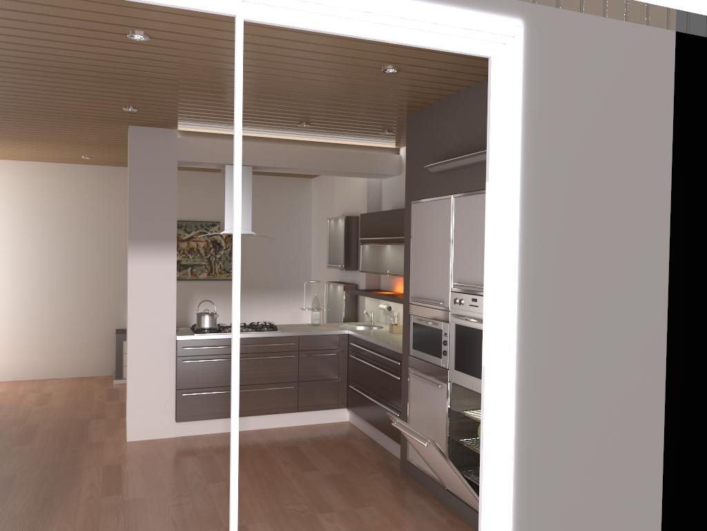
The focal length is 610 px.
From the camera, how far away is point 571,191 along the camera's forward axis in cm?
262

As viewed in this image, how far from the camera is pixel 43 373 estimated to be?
7656 mm

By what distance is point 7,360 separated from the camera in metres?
7.51

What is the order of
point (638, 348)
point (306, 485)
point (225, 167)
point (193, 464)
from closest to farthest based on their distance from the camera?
1. point (638, 348)
2. point (306, 485)
3. point (193, 464)
4. point (225, 167)

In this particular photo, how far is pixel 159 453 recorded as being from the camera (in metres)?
4.96

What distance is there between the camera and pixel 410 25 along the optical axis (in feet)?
7.74

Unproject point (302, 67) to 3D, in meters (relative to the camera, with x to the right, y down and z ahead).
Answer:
(-0.29, -1.12, 3.46)

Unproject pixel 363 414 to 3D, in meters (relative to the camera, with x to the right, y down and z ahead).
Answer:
(0.09, 1.34, 5.51)

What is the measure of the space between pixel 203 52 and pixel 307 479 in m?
2.98

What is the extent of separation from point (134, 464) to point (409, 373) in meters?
2.23

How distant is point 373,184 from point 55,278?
4.23 meters

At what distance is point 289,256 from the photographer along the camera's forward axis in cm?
876

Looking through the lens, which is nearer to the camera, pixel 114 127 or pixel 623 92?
pixel 623 92

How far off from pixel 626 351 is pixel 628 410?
0.27 metres

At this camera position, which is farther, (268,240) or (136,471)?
(268,240)

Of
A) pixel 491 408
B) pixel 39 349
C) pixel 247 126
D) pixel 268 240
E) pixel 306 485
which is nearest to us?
pixel 491 408

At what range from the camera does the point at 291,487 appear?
4303mm

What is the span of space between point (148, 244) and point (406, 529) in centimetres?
317

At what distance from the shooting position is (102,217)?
25.8ft

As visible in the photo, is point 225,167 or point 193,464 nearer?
point 193,464

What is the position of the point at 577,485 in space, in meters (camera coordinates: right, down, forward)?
(0.98, 0.96, 2.68)

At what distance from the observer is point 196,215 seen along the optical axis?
8.28 m

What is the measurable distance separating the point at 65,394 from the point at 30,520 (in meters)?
3.42
